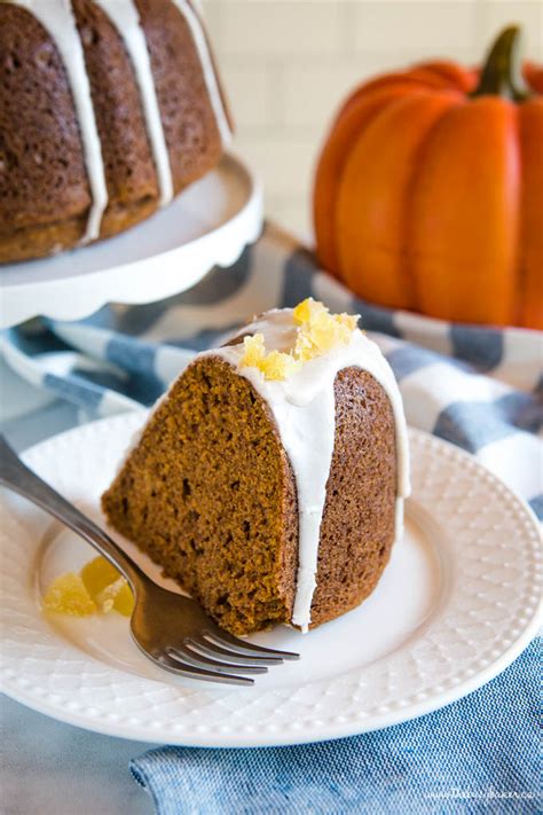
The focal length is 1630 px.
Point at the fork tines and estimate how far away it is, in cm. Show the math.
Location: (221, 658)
Edge pixels: (158, 658), (298, 658)
Span in the image = 298 - 158 = 140 px
Actual span ≈ 3.6 cm
Distance = focal length × actual span / span in the image = 1630 × 3.6 / 140 = 41.9 cm
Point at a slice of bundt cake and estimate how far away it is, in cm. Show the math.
Location: (272, 473)
Edge pixels: (210, 613), (343, 315)
Span in the image = √((343 - 210)² + (613 - 315)²) = 326 px
Actual span ≈ 8.7 cm
Distance = focal length × actual span / span in the image = 1630 × 8.7 / 326 = 43.5 cm
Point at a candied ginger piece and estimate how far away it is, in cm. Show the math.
Location: (320, 329)
Edge pixels: (297, 336), (357, 318)
Span in the image = √((357 - 297)² + (336 - 318)²) = 63 px
Actual span ≈ 1.7 cm
Distance = focal length × actual span / span in the image = 1630 × 1.7 / 63 = 44.0 cm
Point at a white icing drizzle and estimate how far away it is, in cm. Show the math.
Location: (316, 430)
Edge pixels: (289, 308), (307, 629)
Span in the image = √((307 - 289)² + (629 - 308)²) = 322 px
Actual span ≈ 8.3 cm
Distance = focal length × actual span / span in the image = 1630 × 8.3 / 322 = 42.0 cm
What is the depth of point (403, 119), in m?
0.639
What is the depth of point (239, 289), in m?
0.702
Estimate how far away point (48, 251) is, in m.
0.527
